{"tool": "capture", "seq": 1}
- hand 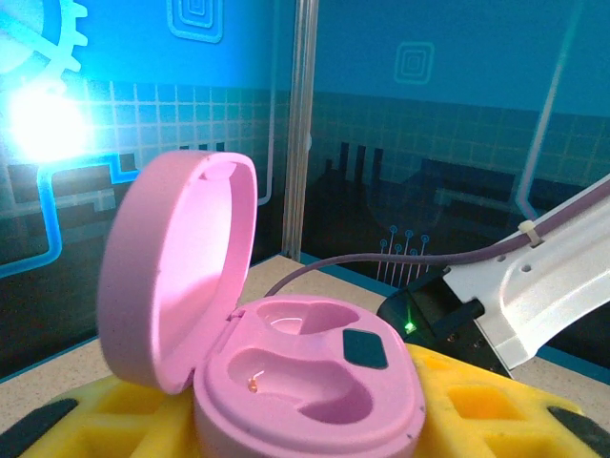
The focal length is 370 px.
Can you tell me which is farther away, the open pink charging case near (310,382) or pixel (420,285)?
pixel (420,285)

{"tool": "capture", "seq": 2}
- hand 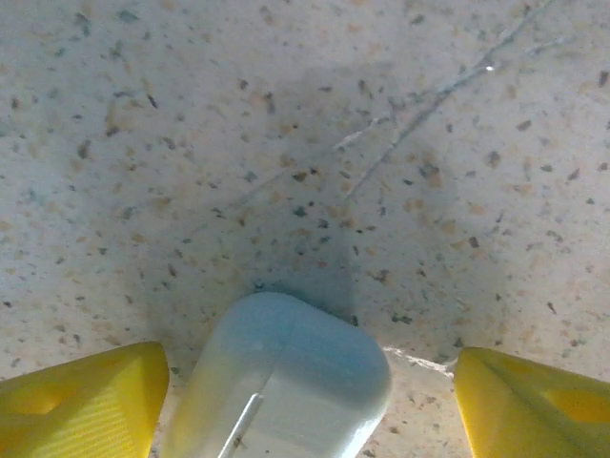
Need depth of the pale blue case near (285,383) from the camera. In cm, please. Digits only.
7.2

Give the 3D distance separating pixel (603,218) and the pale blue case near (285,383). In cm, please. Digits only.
8.0

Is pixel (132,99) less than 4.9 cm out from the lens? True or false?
False

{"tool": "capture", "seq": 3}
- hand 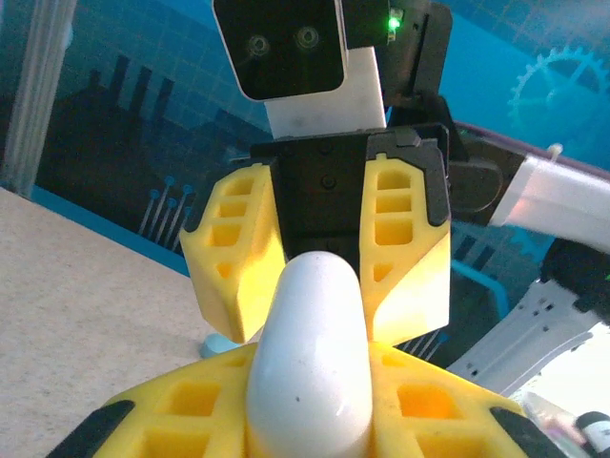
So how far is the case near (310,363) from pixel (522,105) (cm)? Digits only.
68.6

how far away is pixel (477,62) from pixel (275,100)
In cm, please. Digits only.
55.5

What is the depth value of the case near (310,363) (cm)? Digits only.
5.7

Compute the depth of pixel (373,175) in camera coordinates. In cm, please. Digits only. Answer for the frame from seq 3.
12.5

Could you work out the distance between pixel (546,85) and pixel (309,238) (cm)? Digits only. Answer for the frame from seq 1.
60.4

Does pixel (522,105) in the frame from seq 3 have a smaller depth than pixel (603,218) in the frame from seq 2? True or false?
False

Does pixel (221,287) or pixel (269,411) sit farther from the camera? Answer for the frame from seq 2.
pixel (221,287)

